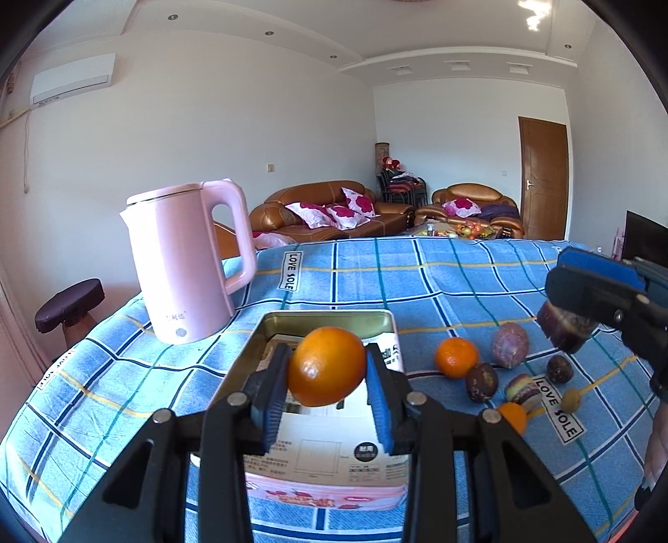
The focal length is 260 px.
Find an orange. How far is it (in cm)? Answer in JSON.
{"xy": [327, 366], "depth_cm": 10.2}
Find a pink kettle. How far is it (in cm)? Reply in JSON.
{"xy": [185, 262], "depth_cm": 30.2}
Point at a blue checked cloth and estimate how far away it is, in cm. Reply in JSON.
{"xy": [439, 284], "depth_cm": 39.2}
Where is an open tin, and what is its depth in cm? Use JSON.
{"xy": [325, 319], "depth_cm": 29.6}
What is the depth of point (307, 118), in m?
2.81
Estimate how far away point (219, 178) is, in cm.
216.1
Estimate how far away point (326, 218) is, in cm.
234.7
